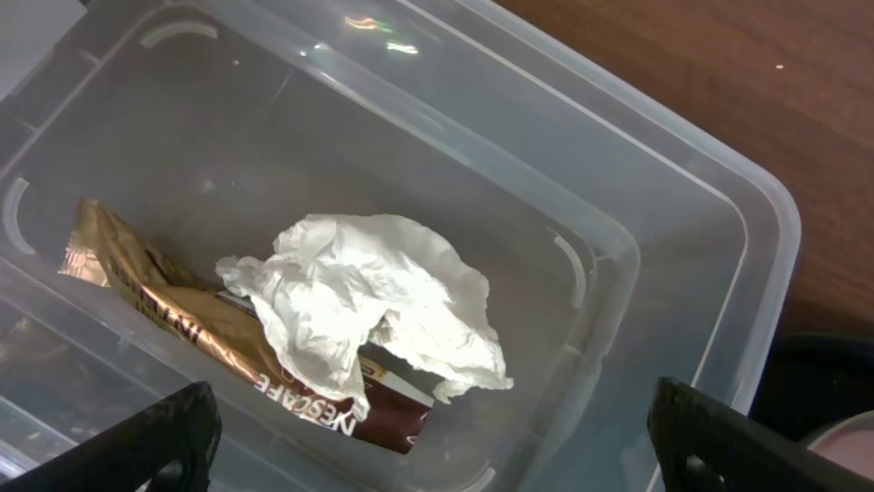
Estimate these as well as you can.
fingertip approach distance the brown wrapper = 9.4 cm
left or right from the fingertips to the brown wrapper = left
